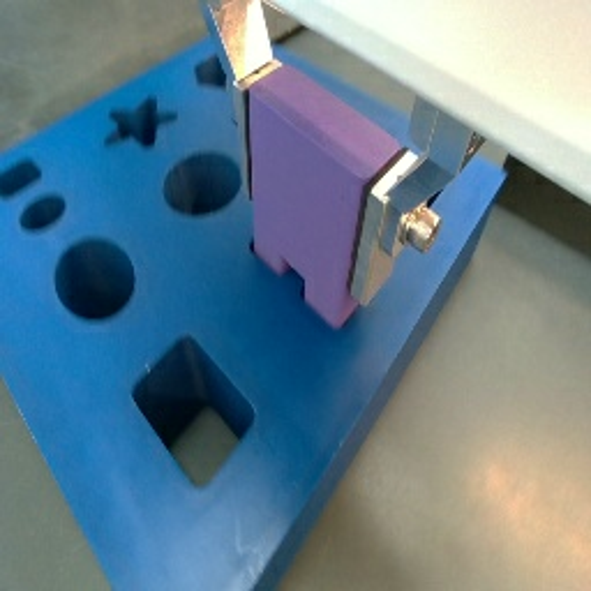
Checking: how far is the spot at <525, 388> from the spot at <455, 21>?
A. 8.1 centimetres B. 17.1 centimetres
B.
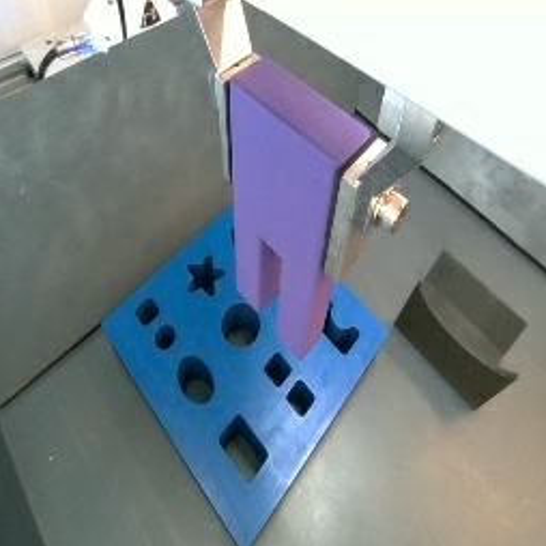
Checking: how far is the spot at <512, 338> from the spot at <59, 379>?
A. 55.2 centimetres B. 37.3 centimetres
A.
